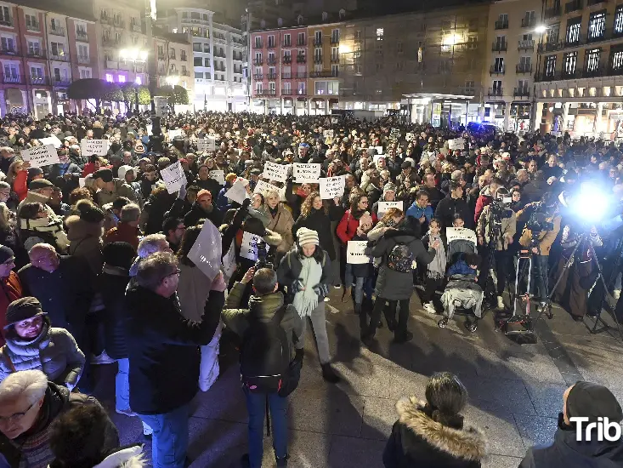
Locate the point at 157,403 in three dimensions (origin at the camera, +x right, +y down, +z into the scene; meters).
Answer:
(-1.07, 1.17, 3.39)

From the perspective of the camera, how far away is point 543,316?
24.7 feet

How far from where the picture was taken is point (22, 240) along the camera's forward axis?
229 inches

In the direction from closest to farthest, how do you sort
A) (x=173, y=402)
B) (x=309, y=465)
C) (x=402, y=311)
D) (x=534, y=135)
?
(x=173, y=402)
(x=309, y=465)
(x=402, y=311)
(x=534, y=135)

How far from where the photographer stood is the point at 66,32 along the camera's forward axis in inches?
1921

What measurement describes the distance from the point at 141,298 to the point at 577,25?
179 feet

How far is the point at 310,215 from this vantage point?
729 centimetres

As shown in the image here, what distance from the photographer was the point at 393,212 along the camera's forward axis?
6.47 metres

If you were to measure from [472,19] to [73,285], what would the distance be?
2377 inches

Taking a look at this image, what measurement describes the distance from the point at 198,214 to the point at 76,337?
2.63 meters

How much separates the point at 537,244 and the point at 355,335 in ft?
9.96

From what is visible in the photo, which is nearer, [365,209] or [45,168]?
[365,209]

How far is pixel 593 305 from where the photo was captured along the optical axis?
24.5 feet

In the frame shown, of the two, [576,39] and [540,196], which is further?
[576,39]

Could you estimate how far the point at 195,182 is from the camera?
9115mm

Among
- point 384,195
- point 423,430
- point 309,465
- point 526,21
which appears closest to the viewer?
point 423,430

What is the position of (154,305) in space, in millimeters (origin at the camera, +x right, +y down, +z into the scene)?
(-1031, 465, 3202)

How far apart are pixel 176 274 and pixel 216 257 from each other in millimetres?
828

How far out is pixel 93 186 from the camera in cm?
820

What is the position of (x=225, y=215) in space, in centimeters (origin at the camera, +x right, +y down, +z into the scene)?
(-127, -27, 725)

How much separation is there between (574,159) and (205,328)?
17.7 m

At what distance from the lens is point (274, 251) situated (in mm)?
6601

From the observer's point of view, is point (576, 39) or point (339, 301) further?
point (576, 39)
